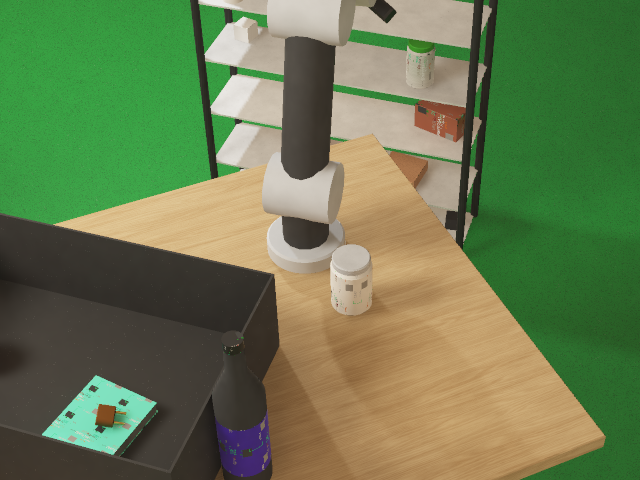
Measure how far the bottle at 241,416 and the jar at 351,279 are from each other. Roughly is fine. approximately 0.4 meters
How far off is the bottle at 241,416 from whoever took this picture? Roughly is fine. approximately 1.6 meters
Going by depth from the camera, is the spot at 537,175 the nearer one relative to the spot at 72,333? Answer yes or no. no
